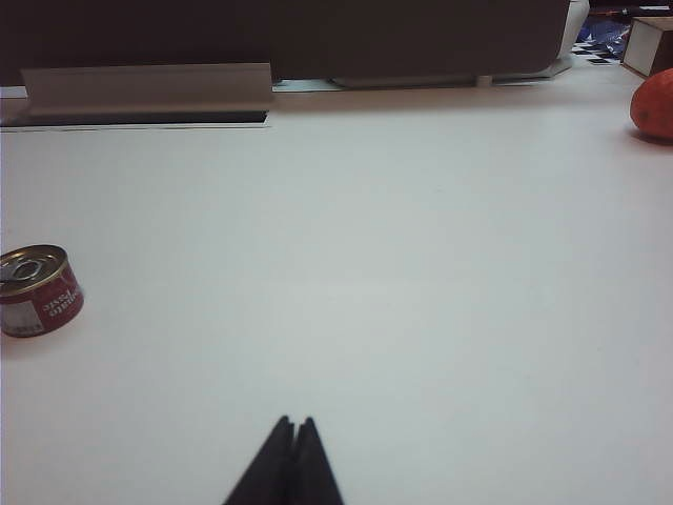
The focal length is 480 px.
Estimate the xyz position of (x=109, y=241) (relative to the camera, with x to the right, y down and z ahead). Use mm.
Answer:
(-198, -8, 408)

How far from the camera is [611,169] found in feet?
1.633

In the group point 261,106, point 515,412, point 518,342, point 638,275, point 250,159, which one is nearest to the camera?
point 515,412

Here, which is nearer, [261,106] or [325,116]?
[325,116]

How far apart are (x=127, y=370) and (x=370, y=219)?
0.231 metres

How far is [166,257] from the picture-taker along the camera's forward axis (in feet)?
1.264

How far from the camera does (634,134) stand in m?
0.579

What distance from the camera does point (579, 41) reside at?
38.19 inches

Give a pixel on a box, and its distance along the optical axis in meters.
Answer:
(650, 42), 0.783 meters

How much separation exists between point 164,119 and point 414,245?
1.503ft

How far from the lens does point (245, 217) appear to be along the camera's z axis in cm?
43.6

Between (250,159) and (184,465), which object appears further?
(250,159)

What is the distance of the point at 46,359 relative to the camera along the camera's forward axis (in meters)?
0.296

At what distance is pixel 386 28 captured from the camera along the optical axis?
0.701 metres

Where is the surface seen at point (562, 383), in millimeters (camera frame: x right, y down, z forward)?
(123, 74, 269)

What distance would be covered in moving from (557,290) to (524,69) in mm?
530

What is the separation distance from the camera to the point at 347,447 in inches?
9.43

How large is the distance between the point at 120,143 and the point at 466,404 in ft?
1.745
